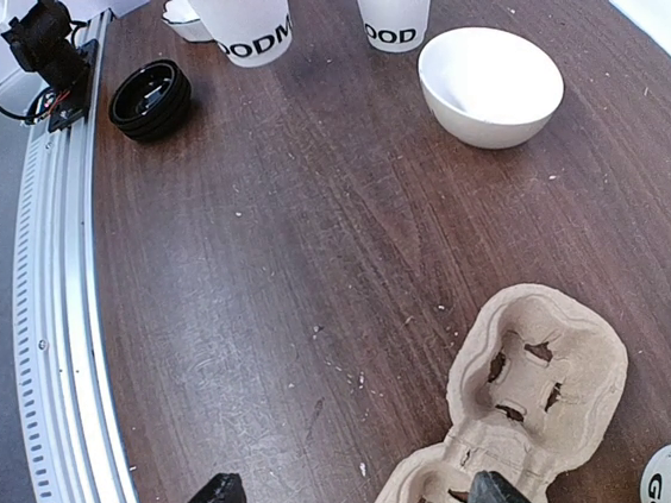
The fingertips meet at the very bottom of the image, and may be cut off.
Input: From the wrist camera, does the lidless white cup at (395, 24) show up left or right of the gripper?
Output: right
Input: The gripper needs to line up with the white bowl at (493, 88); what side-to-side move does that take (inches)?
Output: 4.9 to the right
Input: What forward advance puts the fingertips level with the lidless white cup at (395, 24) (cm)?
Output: 34.4
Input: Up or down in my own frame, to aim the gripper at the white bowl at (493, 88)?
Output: up
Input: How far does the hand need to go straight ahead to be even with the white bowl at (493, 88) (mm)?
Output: 299
